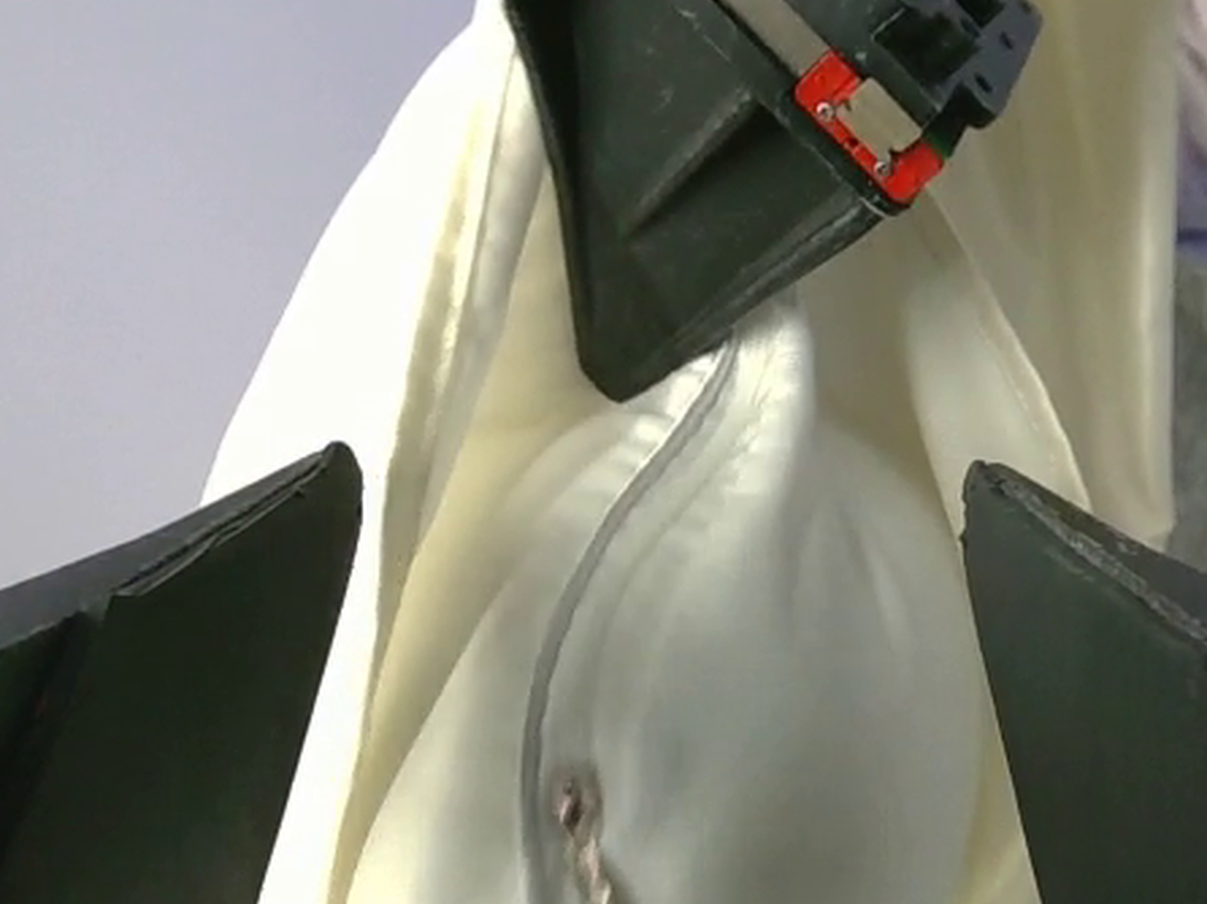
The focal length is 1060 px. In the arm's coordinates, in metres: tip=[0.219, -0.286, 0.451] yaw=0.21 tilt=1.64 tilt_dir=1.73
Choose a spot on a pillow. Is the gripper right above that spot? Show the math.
Pillow: pixel (769, 675)
Going straight down, the gripper lands at: (735, 548)
Error right in the picture ~ -0.001 m
Error up in the picture ~ -0.016 m
Picture right, in the arm's axes = (cos(yaw), sin(yaw)) = (cos(0.21), sin(0.21)) = (0.978, 0.208)
Picture up, in the arm's axes = (-sin(yaw), cos(yaw)) = (-0.208, 0.978)
Move = error right * picture right + error up * picture up = -0.001 * (0.978, 0.208) + (-0.016) * (-0.208, 0.978) = (0.002, -0.016) m
Target = tip + move = (0.219, -0.286) + (0.002, -0.016) = (0.221, -0.302) m
Length of the move = sqrt(0.002**2 + (-0.016)**2) = 0.016 m
Lined up (within 0.02 m)? 0.016 < 0.02, so yes
